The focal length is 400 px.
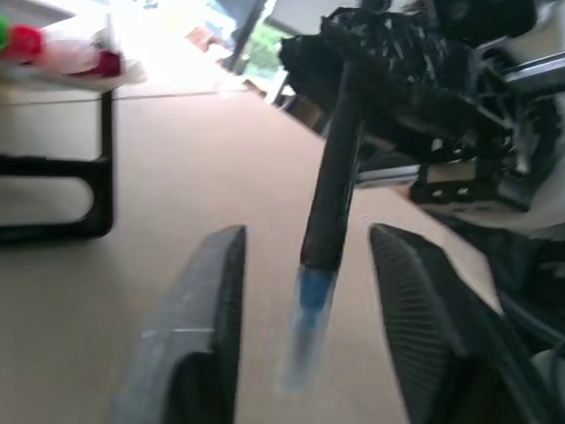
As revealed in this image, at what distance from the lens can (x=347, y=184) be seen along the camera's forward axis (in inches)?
4.11

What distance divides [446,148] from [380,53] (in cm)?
4.8

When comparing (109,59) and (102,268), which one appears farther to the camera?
(102,268)

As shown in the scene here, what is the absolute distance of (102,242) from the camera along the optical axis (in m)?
0.194

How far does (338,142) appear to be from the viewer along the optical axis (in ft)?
0.332

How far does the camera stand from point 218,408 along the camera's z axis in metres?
0.065

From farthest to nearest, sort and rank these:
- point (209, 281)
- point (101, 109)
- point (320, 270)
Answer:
1. point (101, 109)
2. point (320, 270)
3. point (209, 281)

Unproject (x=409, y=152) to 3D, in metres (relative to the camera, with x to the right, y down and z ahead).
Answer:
(0.042, -0.020, 0.134)

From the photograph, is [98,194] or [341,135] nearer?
[341,135]

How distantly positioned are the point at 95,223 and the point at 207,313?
0.462 feet

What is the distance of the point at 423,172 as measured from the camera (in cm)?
15.1

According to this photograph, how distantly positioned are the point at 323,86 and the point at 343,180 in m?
0.029

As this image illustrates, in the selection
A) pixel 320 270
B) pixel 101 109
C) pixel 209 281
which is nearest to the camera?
pixel 209 281

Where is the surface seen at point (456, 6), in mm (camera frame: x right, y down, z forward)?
(59, -70, 137)

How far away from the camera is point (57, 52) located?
0.445ft

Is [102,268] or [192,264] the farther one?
[102,268]

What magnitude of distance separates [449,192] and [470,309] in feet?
0.264

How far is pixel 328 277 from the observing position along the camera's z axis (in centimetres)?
9.5

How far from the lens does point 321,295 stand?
94mm

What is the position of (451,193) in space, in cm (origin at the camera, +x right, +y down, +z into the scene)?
(5.9, -0.6, 14.0)

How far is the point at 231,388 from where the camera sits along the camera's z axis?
68 millimetres

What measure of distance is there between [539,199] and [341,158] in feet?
0.316

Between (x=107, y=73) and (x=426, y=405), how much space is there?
148 mm
